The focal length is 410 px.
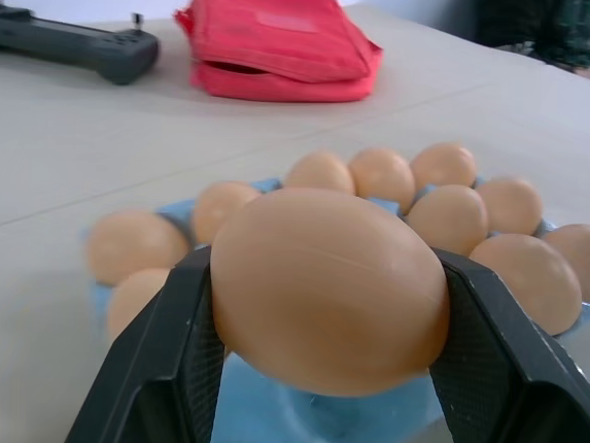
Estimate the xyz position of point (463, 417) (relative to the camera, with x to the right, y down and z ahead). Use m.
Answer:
(0.030, 0.035, 0.070)

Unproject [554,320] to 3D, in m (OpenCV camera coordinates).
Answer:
(0.098, 0.038, 0.152)

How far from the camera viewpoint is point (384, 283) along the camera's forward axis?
0.234ft

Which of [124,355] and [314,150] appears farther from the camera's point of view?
[314,150]

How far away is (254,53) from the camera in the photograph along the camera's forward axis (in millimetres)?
377

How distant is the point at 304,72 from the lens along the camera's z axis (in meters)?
0.391

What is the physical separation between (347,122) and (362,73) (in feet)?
0.213

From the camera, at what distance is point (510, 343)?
6.1cm

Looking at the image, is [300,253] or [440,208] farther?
[440,208]

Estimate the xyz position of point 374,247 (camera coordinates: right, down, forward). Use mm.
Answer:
(14, 5, 74)

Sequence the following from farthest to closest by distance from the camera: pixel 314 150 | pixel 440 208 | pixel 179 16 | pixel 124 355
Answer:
pixel 179 16 → pixel 314 150 → pixel 440 208 → pixel 124 355

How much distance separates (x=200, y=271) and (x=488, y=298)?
0.052 meters

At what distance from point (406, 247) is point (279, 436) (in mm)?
73

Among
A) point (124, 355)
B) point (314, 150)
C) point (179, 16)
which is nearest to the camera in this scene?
point (124, 355)

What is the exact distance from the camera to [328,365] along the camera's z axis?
0.232 ft

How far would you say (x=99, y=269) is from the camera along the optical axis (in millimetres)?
155

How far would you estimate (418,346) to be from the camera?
7.3cm

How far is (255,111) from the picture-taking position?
1.253 ft

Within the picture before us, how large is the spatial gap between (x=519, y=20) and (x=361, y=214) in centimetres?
112.6

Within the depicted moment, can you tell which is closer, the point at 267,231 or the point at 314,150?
the point at 267,231

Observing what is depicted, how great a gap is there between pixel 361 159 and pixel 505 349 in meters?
0.168

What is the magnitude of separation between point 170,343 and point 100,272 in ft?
0.356

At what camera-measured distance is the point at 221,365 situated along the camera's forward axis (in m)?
0.082
